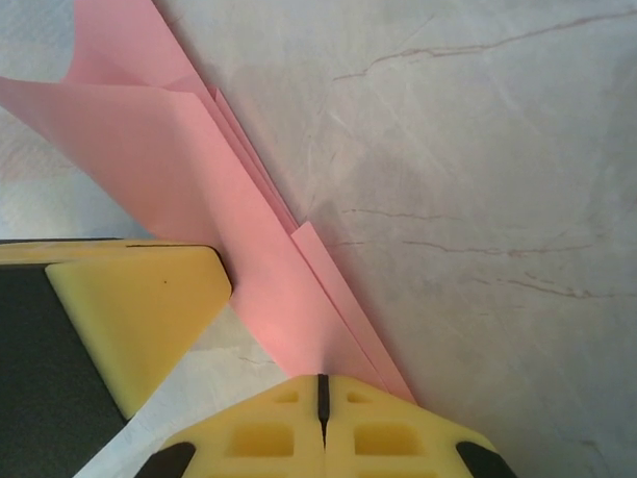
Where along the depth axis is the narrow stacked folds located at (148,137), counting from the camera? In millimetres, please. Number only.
117
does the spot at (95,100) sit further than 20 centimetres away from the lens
No.
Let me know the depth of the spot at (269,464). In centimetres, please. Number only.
5.7
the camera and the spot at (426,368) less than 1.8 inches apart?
No.
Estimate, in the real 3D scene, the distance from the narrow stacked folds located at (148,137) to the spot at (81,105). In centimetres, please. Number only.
2.6
